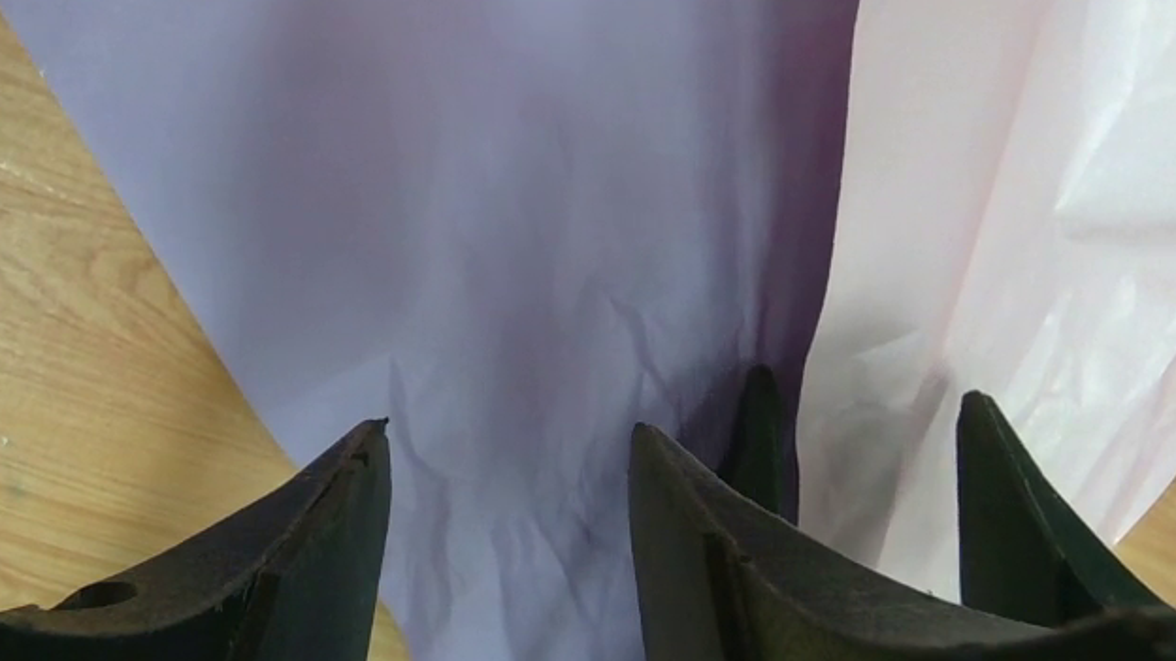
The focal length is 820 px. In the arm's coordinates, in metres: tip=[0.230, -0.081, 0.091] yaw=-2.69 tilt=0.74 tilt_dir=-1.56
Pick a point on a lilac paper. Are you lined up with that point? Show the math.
Lilac paper: pixel (492, 164)
Spot straight below the gripper: (395, 335)
Gap right in the picture ≈ 0.027 m
Gap up in the picture ≈ 0.047 m
Picture right, in the arm's axes = (cos(yaw), sin(yaw)) = (cos(-2.69), sin(-2.69)) = (-0.900, -0.436)
Picture up, in the arm's axes = (-sin(yaw), cos(yaw)) = (0.436, -0.900)
Move = gap right × picture right + gap up × picture up = 0.027 × (-0.900, -0.436) + 0.047 × (0.436, -0.900) = (-0.004, -0.054) m
Target = tip + move = (0.230, -0.081) + (-0.004, -0.054) = (0.226, -0.135) m
Length of the move = √((-0.004)² + (-0.054)²) = 0.054 m
Lined up (within 0.02 m)? 0.054 ≥ 0.02, so no
